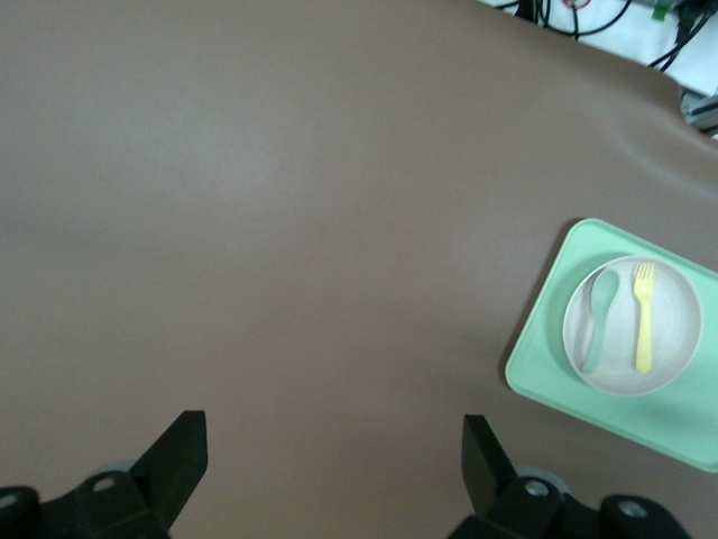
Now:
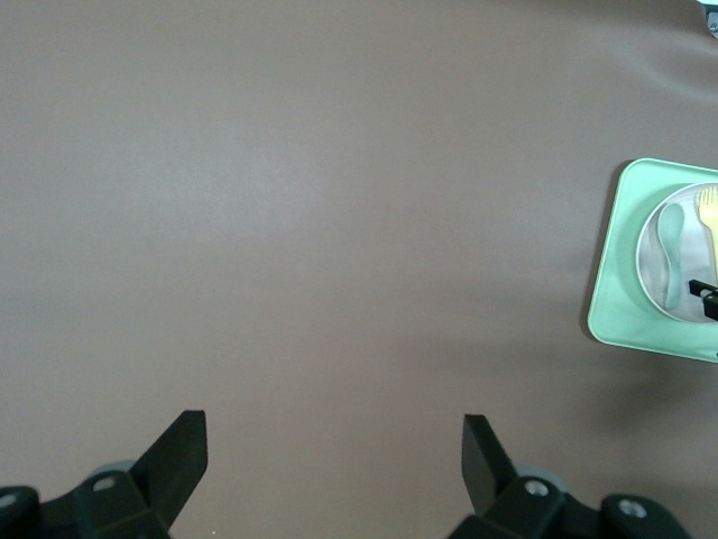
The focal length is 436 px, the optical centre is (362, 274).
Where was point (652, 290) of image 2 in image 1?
[573, 349]
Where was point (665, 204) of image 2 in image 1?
[604, 269]
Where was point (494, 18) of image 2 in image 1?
[482, 43]
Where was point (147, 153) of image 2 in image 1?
[92, 88]
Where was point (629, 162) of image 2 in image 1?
[580, 219]
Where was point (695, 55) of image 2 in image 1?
[662, 132]
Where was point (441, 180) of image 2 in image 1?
[393, 192]
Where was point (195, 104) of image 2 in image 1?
[155, 51]
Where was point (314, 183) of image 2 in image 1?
[263, 164]
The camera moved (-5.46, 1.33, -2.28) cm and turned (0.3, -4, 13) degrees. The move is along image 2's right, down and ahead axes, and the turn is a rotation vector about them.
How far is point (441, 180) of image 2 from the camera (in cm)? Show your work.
Same point in image 1: (393, 192)
Lens distortion: small
With the camera's turn undone = (393, 192) rotated by (-0.3, 4, -13) degrees = (404, 186)
Parallax in x = 404 - 441 = -37 px
Pixels from centre = 404 - 362 = 42 px
Depth = (focal length * move right - pixels from centre * move ahead) / parallax = (436 * (-5.46) - 42 * (-2.28)) / (-37) = (-2380.56 - (-95.76)) / (-37) = -2284.8 / (-37) = 61.8 cm
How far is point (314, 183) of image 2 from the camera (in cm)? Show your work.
Same point in image 1: (263, 164)
Lens distortion: small
With the camera's turn undone = (263, 164) rotated by (-0.3, 4, -13) degrees = (273, 189)
Parallax in x = 273 - 314 = -41 px
Pixels from centre = 273 - 362 = -89 px
Depth = (focal length * move right - pixels from centre * move ahead) / parallax = (436 * (-5.46) - (-89) * (-2.28)) / (-41) = (-2380.56 - 202.92) / (-41) = -2583.48 / (-41) = 63.0 cm
